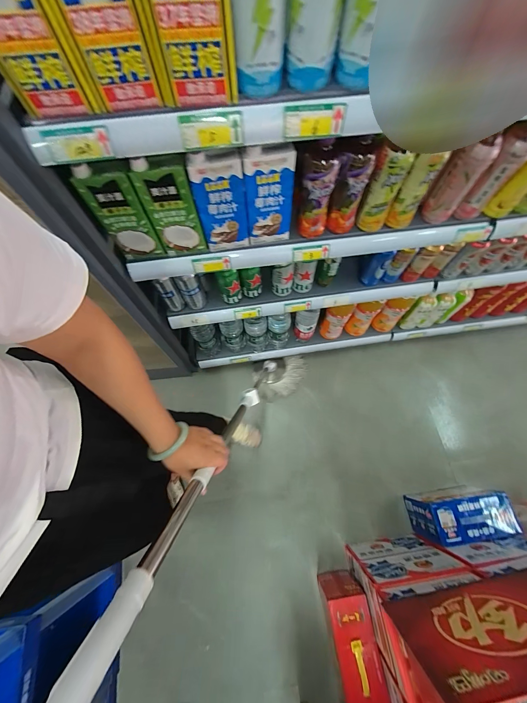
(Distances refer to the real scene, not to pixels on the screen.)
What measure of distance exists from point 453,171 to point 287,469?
112.5 centimetres

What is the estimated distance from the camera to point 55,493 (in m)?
0.316

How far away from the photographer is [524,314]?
3.891 ft

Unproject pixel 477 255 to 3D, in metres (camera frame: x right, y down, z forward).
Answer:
(0.612, -0.275, 0.761)

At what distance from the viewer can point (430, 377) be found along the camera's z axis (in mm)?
1351

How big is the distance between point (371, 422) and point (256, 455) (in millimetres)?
542

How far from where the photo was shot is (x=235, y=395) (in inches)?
51.82

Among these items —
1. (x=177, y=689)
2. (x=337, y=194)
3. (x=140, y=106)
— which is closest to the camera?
(x=140, y=106)

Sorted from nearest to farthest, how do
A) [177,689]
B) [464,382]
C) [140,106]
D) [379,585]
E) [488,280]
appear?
[140,106]
[379,585]
[488,280]
[177,689]
[464,382]

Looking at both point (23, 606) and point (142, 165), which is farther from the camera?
point (23, 606)

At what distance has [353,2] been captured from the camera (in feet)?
1.039

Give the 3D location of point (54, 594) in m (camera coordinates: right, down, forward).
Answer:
(-0.629, 0.729, 0.800)

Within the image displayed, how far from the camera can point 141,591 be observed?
28.5 centimetres

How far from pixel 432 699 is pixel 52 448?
713 mm

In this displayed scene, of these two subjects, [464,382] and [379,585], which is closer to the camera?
[379,585]

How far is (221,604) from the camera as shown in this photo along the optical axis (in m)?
1.023

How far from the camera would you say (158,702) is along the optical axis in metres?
0.982

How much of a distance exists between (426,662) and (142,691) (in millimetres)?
1255

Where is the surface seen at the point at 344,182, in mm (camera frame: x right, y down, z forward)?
(162, -336, 530)

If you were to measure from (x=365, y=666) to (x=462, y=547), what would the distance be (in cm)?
45.4

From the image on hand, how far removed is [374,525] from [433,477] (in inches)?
13.42

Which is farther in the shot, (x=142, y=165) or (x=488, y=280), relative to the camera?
(x=488, y=280)

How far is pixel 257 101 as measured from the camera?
1.255 feet
